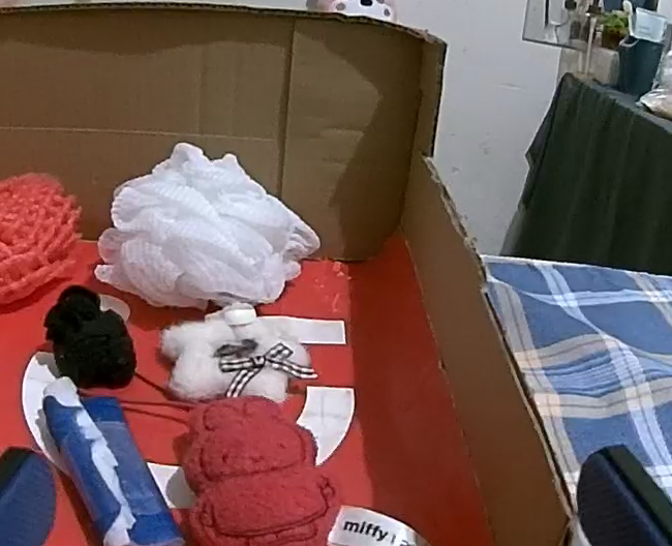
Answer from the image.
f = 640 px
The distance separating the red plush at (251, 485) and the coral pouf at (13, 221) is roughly 18.4 cm.
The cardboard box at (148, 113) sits 32.8 cm from the camera.
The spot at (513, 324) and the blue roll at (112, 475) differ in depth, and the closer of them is the blue roll at (112, 475).
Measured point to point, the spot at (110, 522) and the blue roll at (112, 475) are 1.9 cm apart.
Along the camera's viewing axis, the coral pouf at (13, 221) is 27.2 cm out.
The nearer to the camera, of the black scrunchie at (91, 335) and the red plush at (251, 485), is the red plush.
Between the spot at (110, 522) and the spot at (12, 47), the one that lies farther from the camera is the spot at (12, 47).
